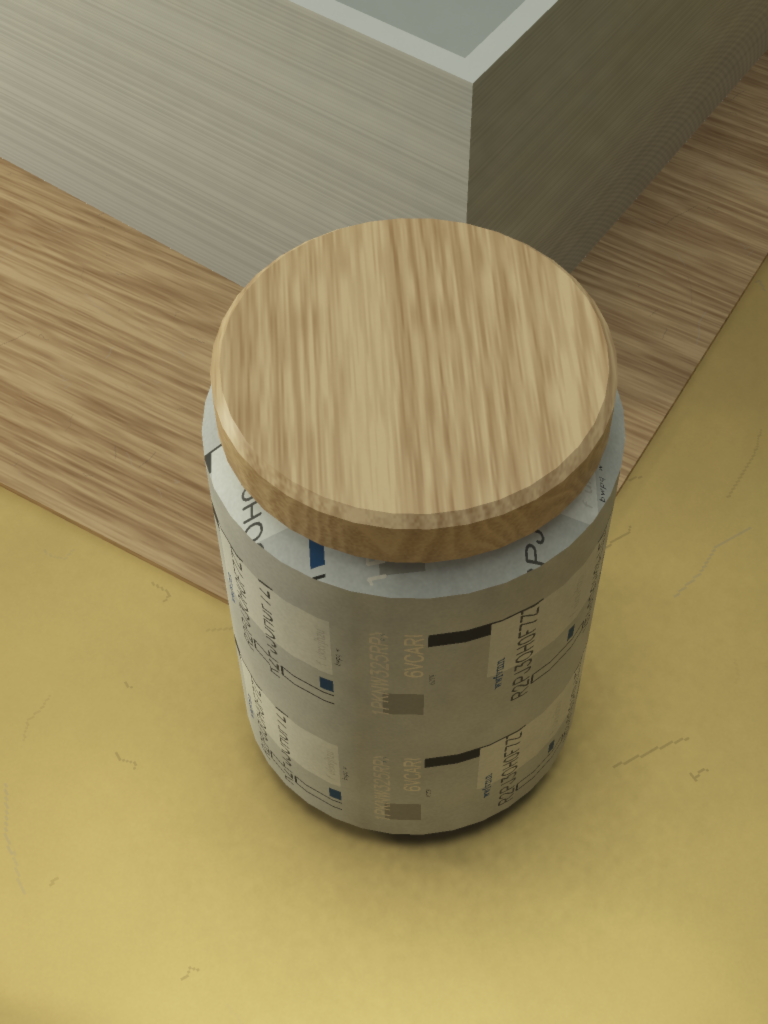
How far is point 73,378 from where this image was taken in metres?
0.479

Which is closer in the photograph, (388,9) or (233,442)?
(233,442)

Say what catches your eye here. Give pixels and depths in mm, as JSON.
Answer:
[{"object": "jar", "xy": [412, 514], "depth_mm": 283}]

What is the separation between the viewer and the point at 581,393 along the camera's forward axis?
0.982 feet

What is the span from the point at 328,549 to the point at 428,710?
0.054 metres

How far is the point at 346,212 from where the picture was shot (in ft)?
1.444

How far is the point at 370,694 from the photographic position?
1.081ft

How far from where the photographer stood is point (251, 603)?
330 mm

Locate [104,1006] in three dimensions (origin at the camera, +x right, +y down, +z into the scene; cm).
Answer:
(-6.6, 11.7, 37.0)

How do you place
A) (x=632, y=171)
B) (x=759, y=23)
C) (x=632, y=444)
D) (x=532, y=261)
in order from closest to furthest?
(x=532, y=261) < (x=632, y=444) < (x=632, y=171) < (x=759, y=23)

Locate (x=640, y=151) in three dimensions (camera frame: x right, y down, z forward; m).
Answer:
(0.082, -0.116, 0.503)

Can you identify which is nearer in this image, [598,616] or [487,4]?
[598,616]

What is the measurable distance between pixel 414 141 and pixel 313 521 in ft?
0.490

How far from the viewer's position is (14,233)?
0.515 metres

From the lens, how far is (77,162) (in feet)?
1.669

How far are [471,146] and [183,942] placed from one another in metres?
0.208

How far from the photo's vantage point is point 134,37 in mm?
443

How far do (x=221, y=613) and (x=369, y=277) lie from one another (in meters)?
0.144
